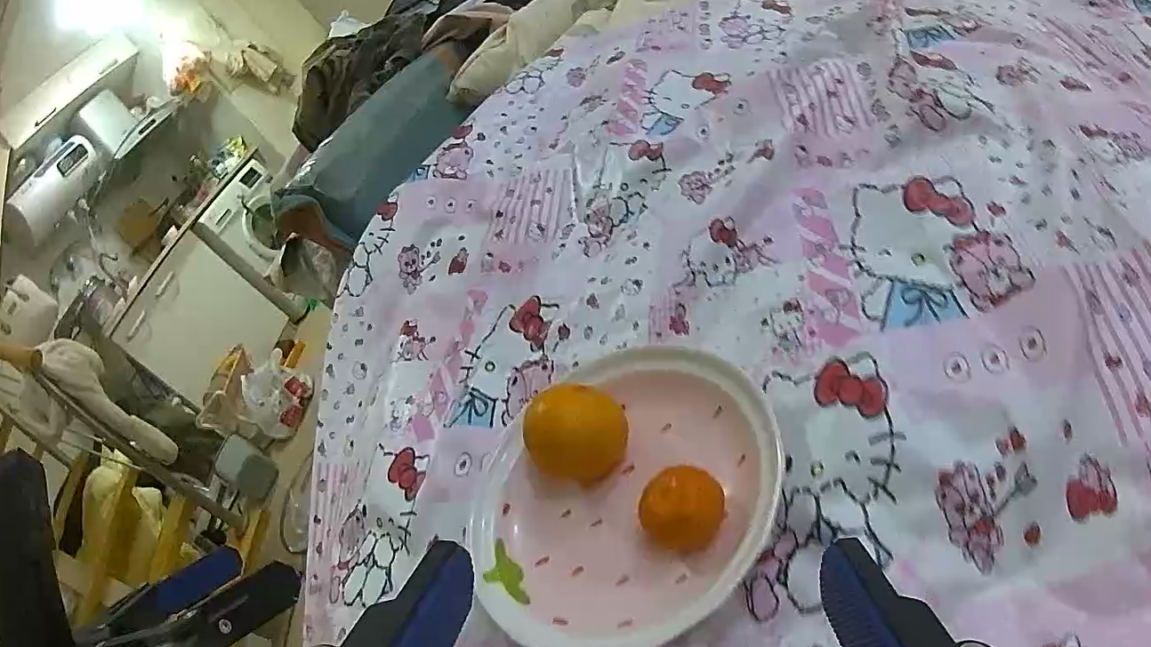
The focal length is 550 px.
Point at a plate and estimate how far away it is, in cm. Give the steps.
Pixel: (571, 576)
Opposite edges: (489, 613), (764, 397)
Apparent size = √((764 − 489)² + (613 − 397)²) = 350 px
True size ≈ 19.3 cm
Depth = focal length × true size / apparent size = 550 × 19.3 / 350 = 30.3 cm
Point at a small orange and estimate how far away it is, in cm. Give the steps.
Pixel: (680, 504)
Opposite edges: (662, 547), (700, 469)
Apparent size = √((700 − 662)² + (547 − 469)²) = 87 px
True size ≈ 4.4 cm
Depth = focal length × true size / apparent size = 550 × 4.4 / 87 = 27.8 cm
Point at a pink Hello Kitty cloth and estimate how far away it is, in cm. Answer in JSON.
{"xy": [1026, 239], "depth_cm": 25.3}
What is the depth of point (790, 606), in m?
0.235
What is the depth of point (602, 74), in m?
0.599
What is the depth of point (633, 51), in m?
0.598
